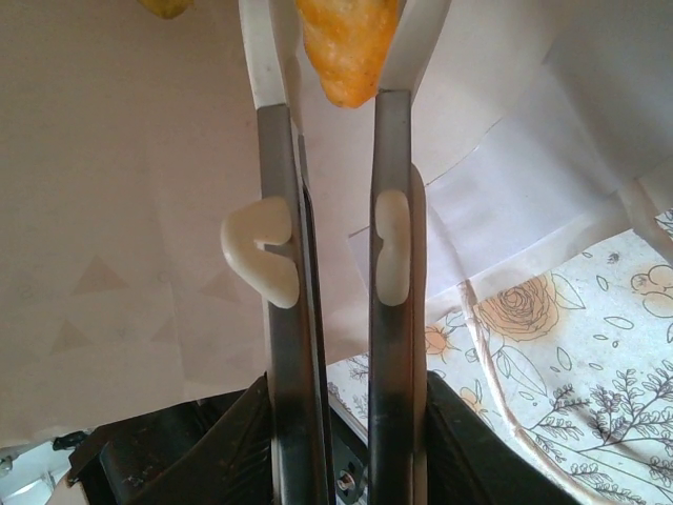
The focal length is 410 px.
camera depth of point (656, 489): 14.9 centimetres
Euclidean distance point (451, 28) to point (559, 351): 13.0 centimetres
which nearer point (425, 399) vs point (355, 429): point (425, 399)
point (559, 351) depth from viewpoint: 16.1 centimetres
